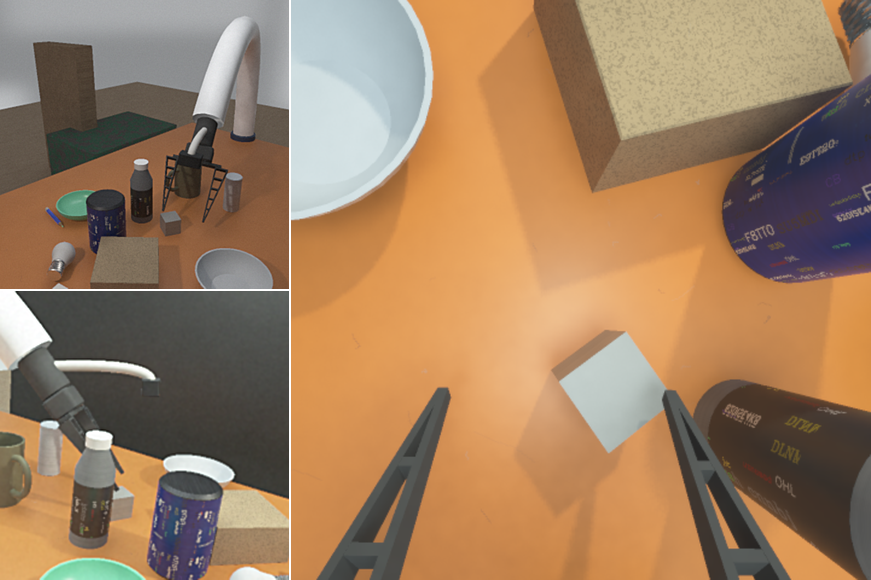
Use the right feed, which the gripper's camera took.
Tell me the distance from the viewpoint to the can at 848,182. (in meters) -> Close to 0.121 meters.
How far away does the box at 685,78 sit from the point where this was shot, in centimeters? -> The depth is 13.5 centimeters.
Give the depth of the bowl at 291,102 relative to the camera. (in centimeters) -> About 15.2 centimeters from the camera.
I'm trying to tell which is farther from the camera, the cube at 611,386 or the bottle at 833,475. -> The cube.
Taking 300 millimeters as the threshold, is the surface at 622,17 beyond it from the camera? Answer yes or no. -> no
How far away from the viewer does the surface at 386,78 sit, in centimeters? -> Maybe 15.8 centimeters.
